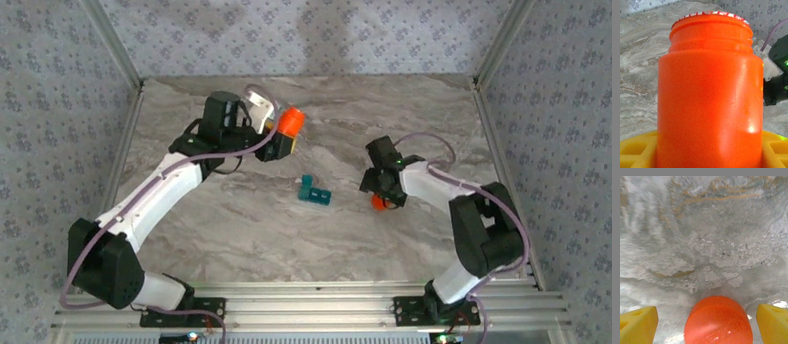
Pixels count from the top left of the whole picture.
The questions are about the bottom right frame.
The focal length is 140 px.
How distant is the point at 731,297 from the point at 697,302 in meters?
0.029

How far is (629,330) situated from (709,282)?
0.065 metres

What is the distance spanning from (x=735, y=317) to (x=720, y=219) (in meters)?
0.074

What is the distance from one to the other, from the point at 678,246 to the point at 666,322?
7.0 centimetres

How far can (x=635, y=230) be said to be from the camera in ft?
0.379

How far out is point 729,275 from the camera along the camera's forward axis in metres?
0.110

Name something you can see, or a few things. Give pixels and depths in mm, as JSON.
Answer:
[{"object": "orange cap", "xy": [718, 321], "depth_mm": 96}]

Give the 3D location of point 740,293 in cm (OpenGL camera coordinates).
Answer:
(3.0, -2.8, -11.1)

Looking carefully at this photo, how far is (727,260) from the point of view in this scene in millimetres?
109

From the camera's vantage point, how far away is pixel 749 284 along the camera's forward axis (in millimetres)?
109

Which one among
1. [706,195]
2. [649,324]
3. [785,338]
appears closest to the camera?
[785,338]

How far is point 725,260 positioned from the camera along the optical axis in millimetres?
109

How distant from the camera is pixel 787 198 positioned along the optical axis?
9.8 centimetres

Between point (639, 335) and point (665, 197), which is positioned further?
point (665, 197)

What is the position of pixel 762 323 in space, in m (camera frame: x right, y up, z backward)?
(0.037, -0.041, -0.086)

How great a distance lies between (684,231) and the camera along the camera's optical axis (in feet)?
0.362

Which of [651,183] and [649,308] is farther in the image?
[651,183]

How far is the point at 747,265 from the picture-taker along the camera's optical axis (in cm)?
10.8
